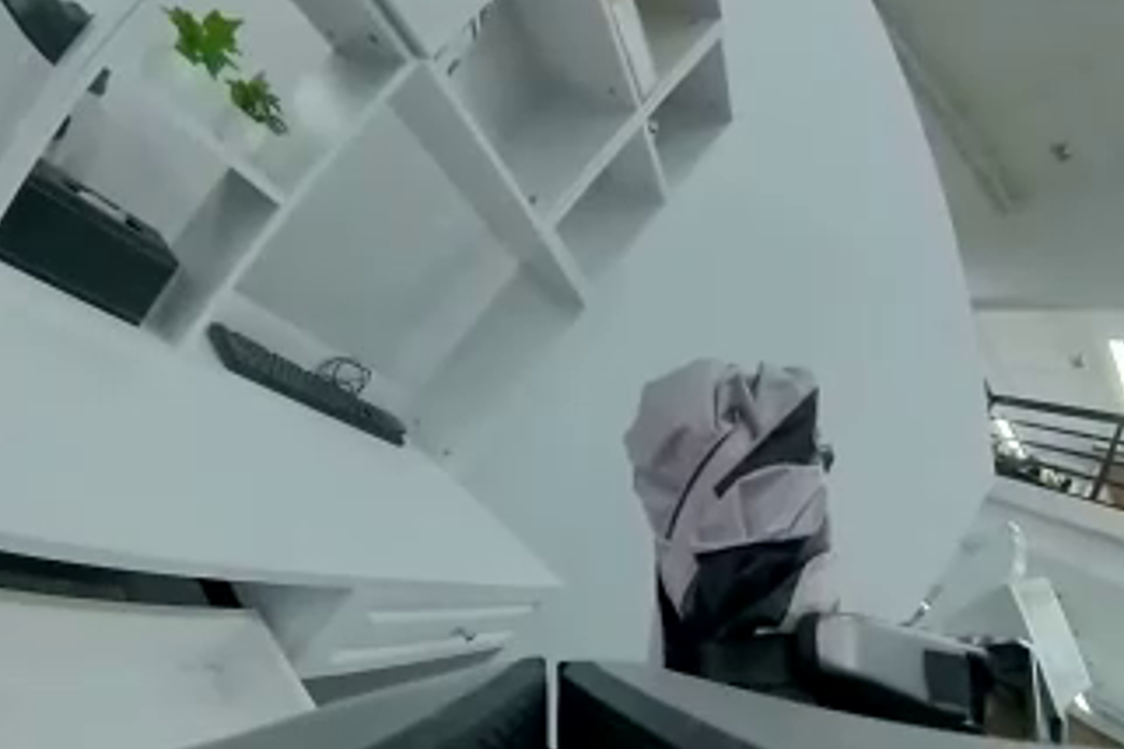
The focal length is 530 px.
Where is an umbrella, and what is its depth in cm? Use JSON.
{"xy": [730, 505], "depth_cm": 18.5}
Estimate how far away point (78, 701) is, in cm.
29.3
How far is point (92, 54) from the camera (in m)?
0.342
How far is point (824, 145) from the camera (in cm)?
139.6
